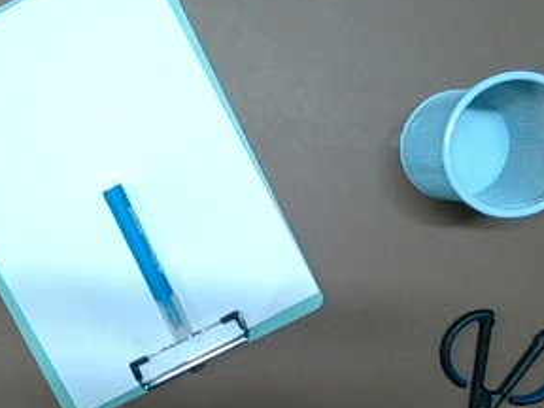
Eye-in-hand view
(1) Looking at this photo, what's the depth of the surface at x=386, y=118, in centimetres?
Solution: 57.3 centimetres
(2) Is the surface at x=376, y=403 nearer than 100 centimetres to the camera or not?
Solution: Yes
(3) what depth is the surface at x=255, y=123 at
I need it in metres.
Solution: 0.561 metres
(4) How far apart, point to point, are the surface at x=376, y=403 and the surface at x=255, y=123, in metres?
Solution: 0.238 metres
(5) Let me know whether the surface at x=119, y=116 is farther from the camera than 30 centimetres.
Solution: Yes
